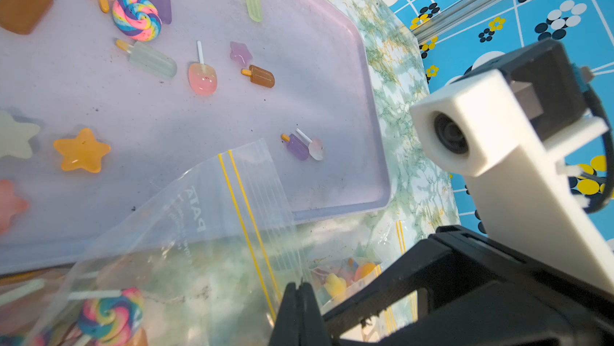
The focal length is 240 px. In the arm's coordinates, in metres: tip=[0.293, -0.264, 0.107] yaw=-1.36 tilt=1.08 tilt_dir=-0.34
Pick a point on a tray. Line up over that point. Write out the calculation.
Tray: pixel (57, 75)
Spot straight below the gripper: (192, 283)
Offset right in the picture ~ -0.091 m
Offset up in the picture ~ 0.098 m
Picture right, in the arm's axes = (cos(yaw), sin(yaw)) = (cos(-1.36), sin(-1.36)) = (0.209, -0.978)
Picture up, in the arm's axes = (-sin(yaw), cos(yaw)) = (0.978, 0.209)
Move = offset right * picture right + offset up * picture up = -0.091 * (0.209, -0.978) + 0.098 * (0.978, 0.209) = (0.077, 0.109) m
Target = tip + move = (0.293, -0.264) + (0.077, 0.109) = (0.370, -0.155) m
Distance to move = sqrt(0.077**2 + 0.109**2) = 0.133 m
Lined up already (within 0.02 m)? 0.133 >= 0.02, so no
